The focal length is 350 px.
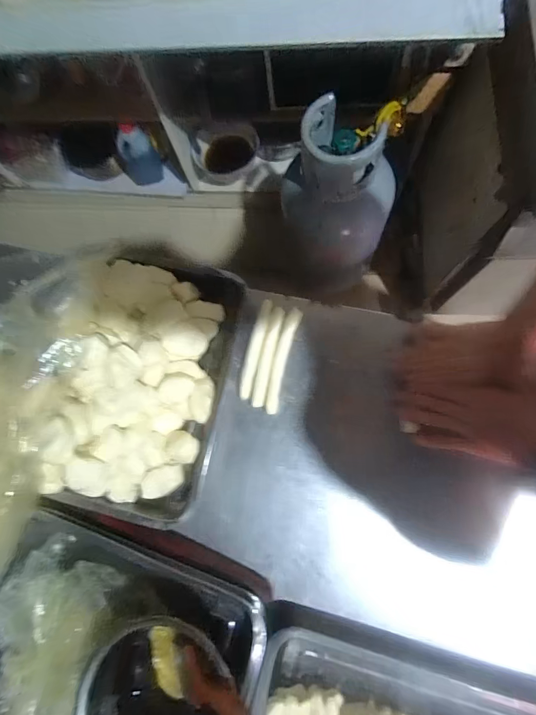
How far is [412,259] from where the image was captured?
1.34m

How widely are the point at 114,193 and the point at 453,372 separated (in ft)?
4.83

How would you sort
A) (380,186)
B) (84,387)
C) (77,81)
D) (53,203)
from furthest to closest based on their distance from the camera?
(53,203), (77,81), (380,186), (84,387)

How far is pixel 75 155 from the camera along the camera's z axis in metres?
1.29

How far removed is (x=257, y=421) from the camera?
0.52 m

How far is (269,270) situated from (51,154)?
924mm

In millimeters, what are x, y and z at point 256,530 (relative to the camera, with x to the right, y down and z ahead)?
(-17, 251, 501)

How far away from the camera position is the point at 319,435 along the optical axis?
20.22 inches

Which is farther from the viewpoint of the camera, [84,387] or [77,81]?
[77,81]

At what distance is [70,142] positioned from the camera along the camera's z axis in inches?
48.84

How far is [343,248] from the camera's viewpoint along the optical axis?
97.7cm

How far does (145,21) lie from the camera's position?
0.72 meters

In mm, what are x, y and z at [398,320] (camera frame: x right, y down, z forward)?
(199, -57, 529)

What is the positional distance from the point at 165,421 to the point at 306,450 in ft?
0.71

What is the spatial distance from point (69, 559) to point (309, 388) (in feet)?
1.39

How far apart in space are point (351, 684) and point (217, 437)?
0.36 m

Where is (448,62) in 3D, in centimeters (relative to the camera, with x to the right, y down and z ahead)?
(41.0, -66.9, 78.2)

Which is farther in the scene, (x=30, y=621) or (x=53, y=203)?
(x=53, y=203)

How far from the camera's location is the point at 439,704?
429 mm

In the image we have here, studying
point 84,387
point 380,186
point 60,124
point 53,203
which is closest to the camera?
point 84,387

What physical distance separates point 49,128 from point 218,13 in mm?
809

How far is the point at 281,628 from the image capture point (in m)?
0.44

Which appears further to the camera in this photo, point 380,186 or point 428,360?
point 380,186
